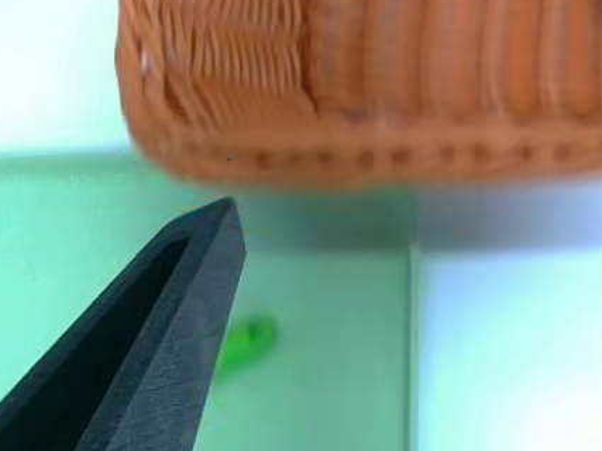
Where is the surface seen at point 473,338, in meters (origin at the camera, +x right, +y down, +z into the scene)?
(0.067, 0.044, 0.350)

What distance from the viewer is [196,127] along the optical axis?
31.1 cm

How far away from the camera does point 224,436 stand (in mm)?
368

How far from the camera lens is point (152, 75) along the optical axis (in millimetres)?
315

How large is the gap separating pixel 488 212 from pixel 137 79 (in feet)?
0.455

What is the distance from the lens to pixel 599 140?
0.267 metres

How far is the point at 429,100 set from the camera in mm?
367

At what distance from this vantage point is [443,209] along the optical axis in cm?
36.5

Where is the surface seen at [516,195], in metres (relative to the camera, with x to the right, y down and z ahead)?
(0.086, -0.012, 0.358)

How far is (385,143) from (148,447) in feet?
0.669

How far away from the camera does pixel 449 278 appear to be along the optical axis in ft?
1.174

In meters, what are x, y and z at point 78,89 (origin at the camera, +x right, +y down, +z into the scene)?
(-0.091, -0.058, 0.423)

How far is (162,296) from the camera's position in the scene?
0.103 m

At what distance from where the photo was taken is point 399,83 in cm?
37.2

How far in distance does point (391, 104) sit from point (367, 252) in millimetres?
60
